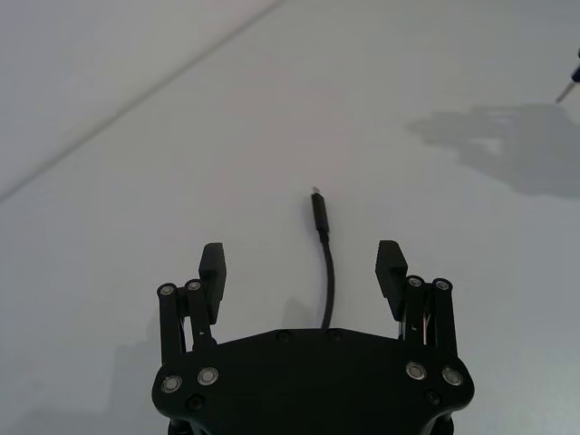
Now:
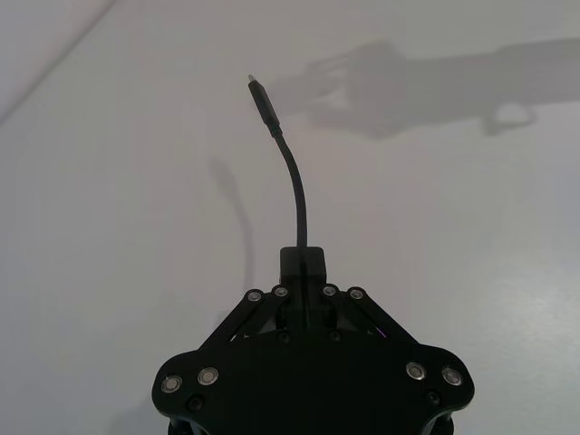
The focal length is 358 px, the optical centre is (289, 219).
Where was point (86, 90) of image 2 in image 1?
[213, 100]
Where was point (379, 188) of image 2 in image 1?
[481, 251]
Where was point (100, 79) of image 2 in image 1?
[227, 93]
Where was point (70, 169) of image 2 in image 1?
[184, 166]
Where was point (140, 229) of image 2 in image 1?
[233, 234]
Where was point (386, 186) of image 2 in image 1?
[490, 250]
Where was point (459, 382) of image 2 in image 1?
on the gripper
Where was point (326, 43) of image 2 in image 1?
[447, 97]
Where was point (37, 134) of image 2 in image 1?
[164, 130]
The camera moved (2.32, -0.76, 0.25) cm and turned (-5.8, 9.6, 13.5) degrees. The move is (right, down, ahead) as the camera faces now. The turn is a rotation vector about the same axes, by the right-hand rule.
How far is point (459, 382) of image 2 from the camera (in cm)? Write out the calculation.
Same point in image 1: it moves with the camera, so can't triangulate
Depth ≈ 9.5 cm
